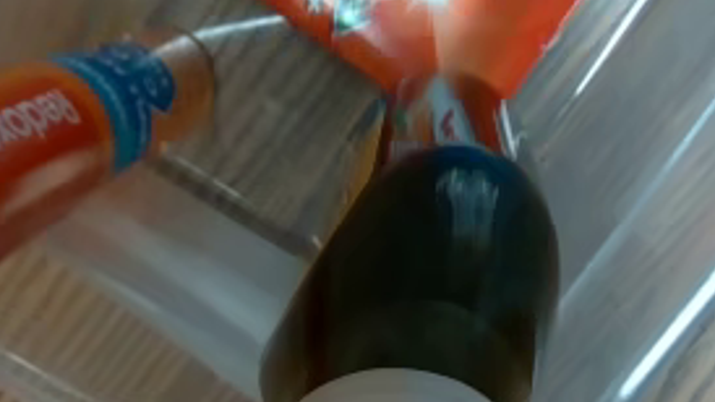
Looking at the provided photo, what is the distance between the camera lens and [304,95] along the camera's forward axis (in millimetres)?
222

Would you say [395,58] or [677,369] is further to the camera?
[677,369]

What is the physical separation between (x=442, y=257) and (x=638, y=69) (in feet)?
0.419

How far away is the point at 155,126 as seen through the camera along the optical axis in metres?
0.172

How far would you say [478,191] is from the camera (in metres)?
0.120

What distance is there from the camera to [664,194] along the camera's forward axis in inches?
8.78

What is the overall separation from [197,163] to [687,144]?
130mm

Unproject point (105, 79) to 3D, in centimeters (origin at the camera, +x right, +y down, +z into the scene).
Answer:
(-4.6, -2.2, 15.7)

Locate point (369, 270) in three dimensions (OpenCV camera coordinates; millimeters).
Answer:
(2, 9, 111)

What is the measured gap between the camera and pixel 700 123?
0.712ft

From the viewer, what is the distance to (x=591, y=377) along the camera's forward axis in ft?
0.784

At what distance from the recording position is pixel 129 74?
0.168 metres

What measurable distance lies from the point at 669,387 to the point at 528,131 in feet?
0.280

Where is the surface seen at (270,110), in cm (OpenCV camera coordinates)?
(-2.3, -2.4, 22.4)

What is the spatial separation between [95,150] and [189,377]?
120mm

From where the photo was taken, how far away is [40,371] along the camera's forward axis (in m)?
0.251

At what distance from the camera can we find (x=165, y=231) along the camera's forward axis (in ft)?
0.775

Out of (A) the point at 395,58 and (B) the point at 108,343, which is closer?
(A) the point at 395,58

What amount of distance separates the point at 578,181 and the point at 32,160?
0.145 metres

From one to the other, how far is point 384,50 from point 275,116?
5.4cm
